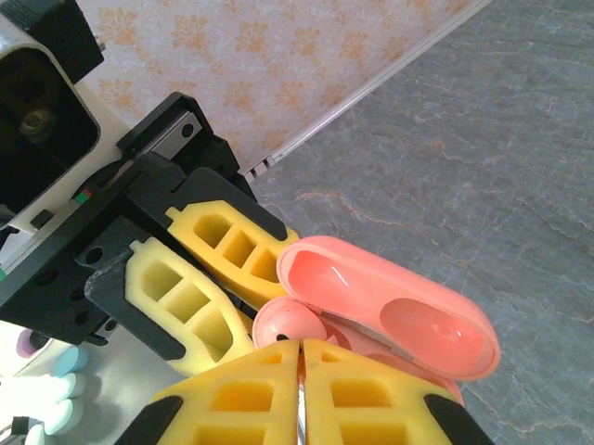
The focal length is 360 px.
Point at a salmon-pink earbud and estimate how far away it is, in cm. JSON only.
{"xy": [283, 319], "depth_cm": 10.4}
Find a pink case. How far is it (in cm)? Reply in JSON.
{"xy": [425, 329], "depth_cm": 9.4}
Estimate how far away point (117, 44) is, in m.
0.500
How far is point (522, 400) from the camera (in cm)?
33.1
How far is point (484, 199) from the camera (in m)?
0.436
